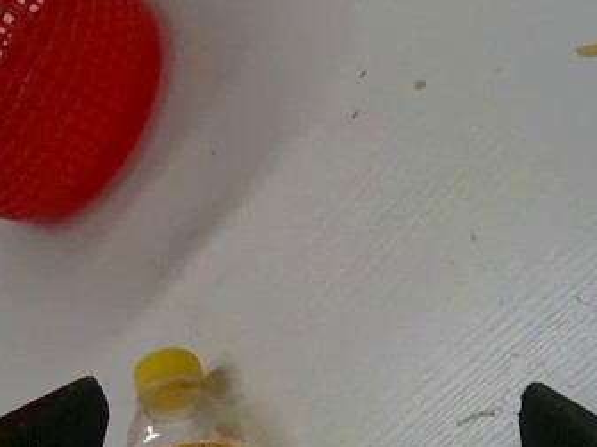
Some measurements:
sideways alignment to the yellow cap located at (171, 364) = 7.3 cm to the left.
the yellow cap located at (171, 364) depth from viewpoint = 32.4 cm.
